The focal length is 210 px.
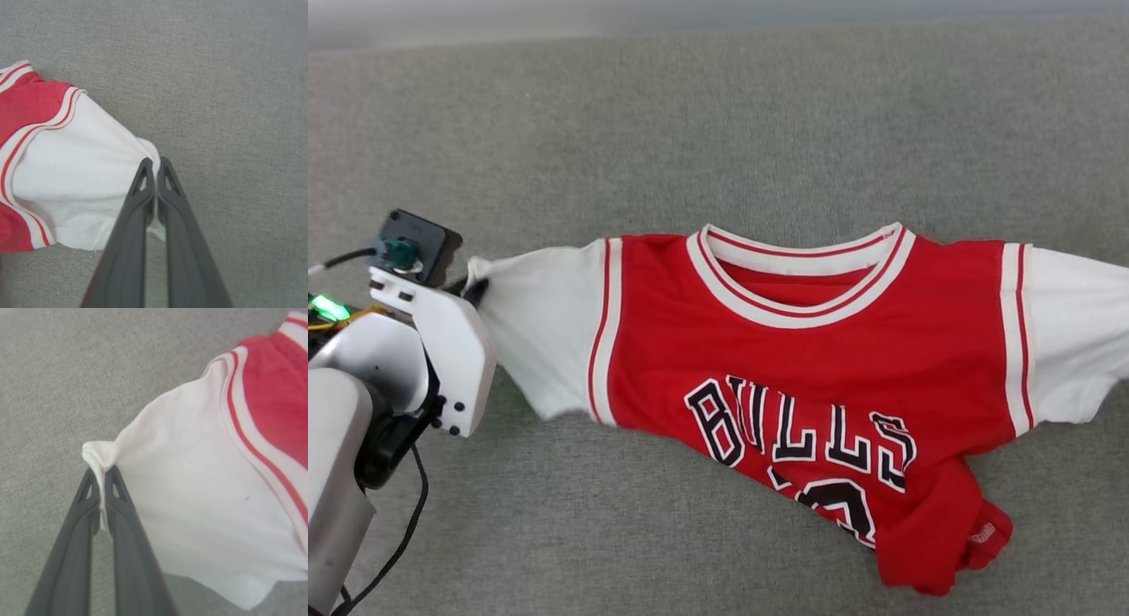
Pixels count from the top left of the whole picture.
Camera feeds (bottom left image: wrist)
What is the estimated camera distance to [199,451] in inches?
5.34

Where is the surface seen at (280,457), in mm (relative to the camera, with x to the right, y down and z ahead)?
(71, -3, 134)

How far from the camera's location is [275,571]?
0.421ft

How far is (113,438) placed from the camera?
149 millimetres

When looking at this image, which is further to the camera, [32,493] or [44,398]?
[44,398]

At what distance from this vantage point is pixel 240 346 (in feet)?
0.52

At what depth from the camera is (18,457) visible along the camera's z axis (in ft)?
0.48

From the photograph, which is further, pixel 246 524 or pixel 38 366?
pixel 38 366

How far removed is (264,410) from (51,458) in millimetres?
147

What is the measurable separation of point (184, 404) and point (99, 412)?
0.205 feet

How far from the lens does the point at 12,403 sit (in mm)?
159

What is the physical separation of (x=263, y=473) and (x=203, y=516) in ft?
0.14

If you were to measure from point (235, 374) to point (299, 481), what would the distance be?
76mm

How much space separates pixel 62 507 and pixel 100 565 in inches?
1.78

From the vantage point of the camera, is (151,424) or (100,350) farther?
(100,350)

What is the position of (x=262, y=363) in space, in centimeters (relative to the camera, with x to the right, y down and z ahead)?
(7.2, -6.6, 15.2)

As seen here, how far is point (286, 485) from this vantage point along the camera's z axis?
0.423 ft

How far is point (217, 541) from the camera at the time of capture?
0.407 feet

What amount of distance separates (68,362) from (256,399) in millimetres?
147

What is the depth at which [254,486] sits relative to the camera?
0.13 metres

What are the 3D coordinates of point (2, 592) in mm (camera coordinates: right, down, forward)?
(-101, 89, 124)
